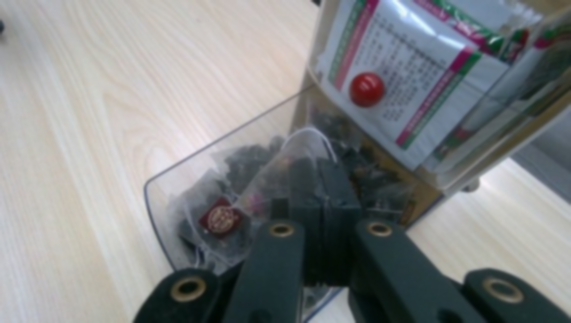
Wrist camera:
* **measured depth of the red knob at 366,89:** 142 mm
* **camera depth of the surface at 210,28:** 388 mm
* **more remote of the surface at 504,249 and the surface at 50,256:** the surface at 504,249
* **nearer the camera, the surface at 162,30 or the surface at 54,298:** the surface at 54,298
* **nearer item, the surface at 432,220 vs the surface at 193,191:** the surface at 193,191
